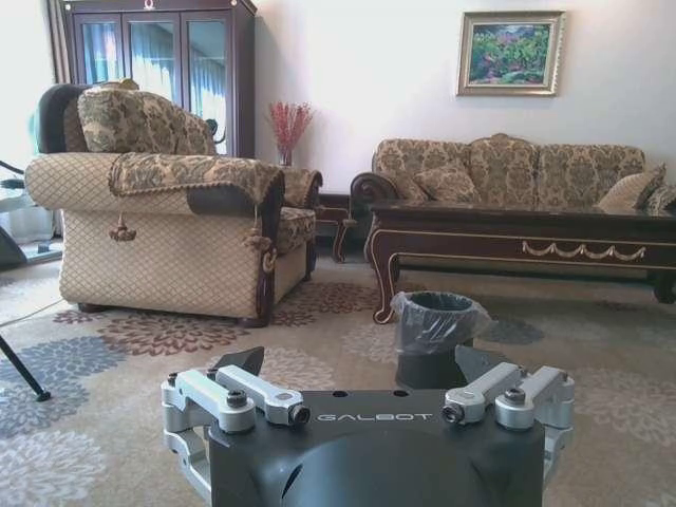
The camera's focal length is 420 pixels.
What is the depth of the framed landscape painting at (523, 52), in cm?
334.3
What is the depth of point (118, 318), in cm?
174.3
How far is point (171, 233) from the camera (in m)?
1.62
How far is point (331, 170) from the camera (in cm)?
379.2
